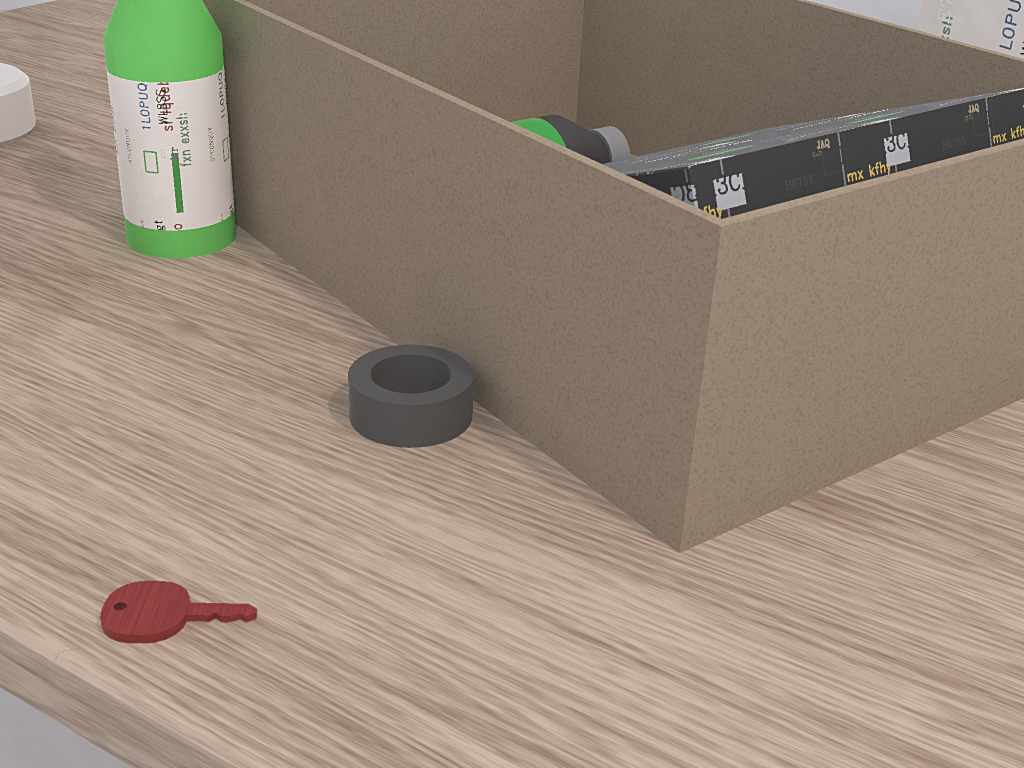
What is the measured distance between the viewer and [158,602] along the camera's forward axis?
395 mm

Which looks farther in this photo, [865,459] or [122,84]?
[122,84]

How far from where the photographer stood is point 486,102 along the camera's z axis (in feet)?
2.546

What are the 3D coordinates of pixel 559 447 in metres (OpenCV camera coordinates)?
(0.018, 0.024, 0.477)

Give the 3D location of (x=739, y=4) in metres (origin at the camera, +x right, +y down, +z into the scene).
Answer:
(0.123, -0.206, 0.686)

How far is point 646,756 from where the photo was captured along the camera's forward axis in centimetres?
35.1

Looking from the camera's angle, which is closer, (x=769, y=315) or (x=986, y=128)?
(x=769, y=315)

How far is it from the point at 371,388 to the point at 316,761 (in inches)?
6.85

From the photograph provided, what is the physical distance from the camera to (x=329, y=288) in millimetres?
601

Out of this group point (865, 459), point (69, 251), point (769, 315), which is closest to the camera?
point (769, 315)

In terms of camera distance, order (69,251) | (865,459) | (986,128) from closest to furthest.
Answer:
(865,459) < (986,128) < (69,251)

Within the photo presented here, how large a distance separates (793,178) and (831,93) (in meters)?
0.218

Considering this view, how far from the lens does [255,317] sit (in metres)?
0.578

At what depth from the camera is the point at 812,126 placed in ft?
1.856

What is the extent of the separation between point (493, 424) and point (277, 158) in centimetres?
19.5

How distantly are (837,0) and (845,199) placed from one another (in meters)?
3.622

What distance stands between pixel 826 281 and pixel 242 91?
0.331 meters

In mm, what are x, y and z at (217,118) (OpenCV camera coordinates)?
(-143, -129, 614)

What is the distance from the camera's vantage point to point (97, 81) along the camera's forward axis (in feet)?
2.920

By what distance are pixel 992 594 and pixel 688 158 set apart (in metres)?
0.194

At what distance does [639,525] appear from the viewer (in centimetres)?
44.7

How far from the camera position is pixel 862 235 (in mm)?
420

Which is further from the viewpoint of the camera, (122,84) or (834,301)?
(122,84)
